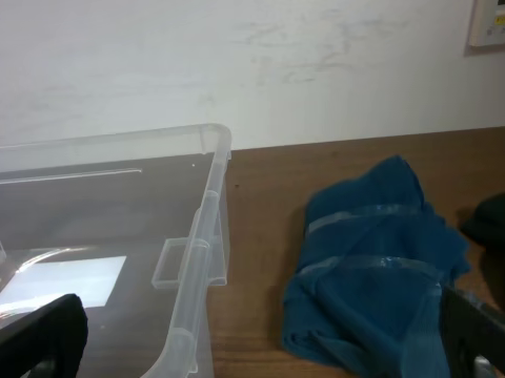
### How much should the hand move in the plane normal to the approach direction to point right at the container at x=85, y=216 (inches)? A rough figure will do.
It's 7 in to the left and 5 in down in the gripper's frame.

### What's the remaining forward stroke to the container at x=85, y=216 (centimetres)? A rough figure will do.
Approx. 27 cm.

